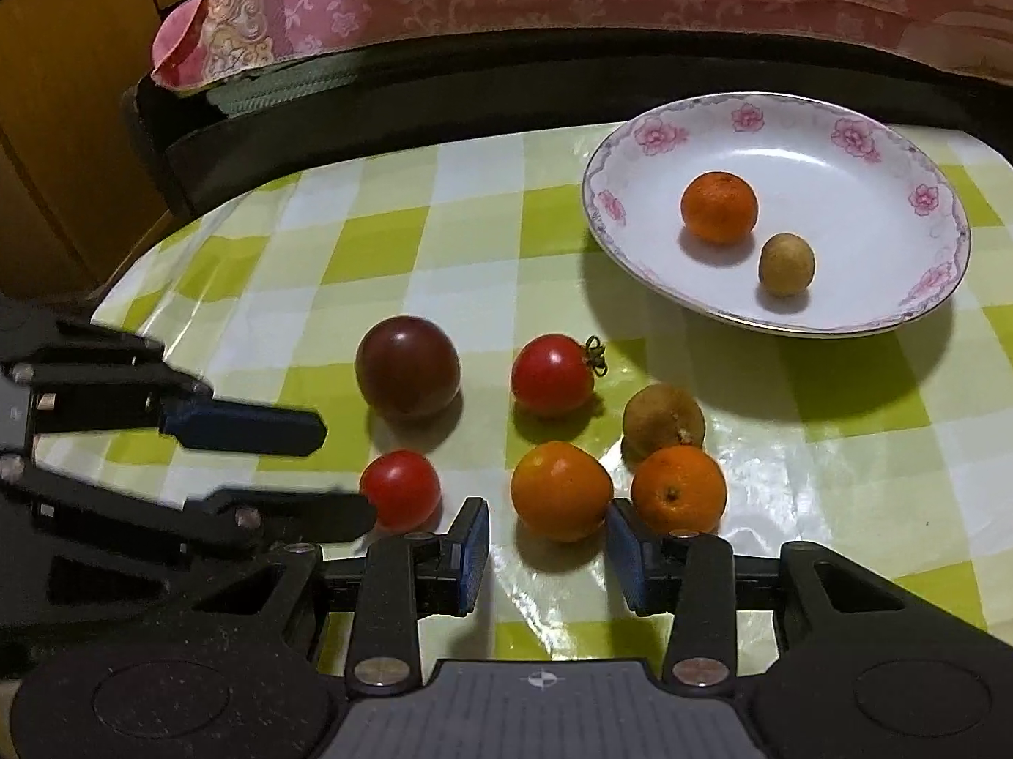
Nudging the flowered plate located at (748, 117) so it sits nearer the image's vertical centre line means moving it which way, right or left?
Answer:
left
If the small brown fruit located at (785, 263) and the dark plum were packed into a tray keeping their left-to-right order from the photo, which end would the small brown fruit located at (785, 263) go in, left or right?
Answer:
right
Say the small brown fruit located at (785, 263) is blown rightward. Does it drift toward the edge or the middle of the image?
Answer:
the edge
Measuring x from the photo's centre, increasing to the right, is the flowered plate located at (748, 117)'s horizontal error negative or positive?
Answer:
positive
